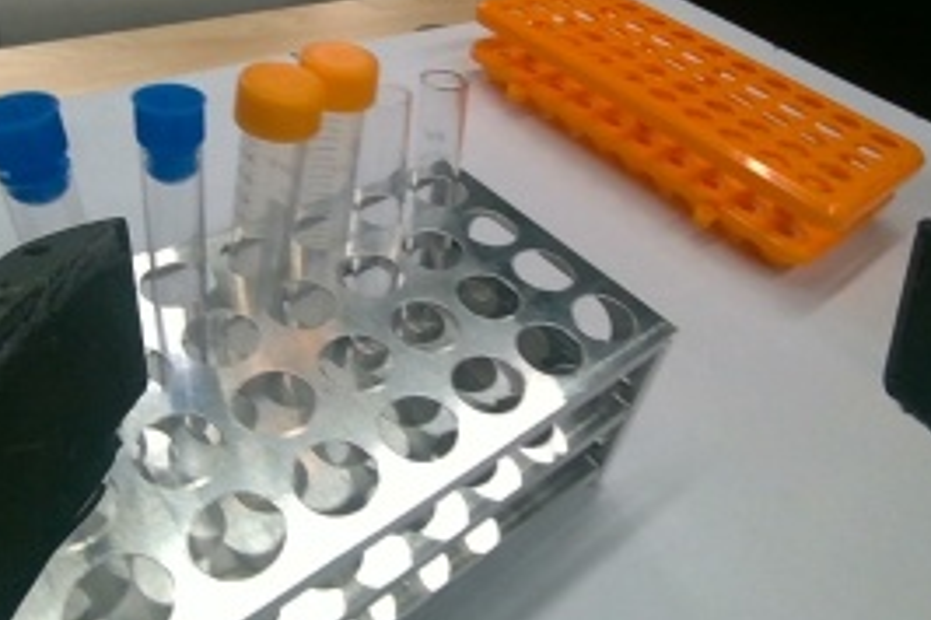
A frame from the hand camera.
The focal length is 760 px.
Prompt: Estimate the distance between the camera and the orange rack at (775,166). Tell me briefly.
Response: Estimated at 36.4 centimeters.

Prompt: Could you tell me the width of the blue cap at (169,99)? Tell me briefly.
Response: Around 1.4 centimeters, I'd say.

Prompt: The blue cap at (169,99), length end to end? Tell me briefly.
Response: Maybe 2.2 centimeters.

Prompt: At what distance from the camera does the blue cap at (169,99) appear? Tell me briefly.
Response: Around 16.9 centimeters.

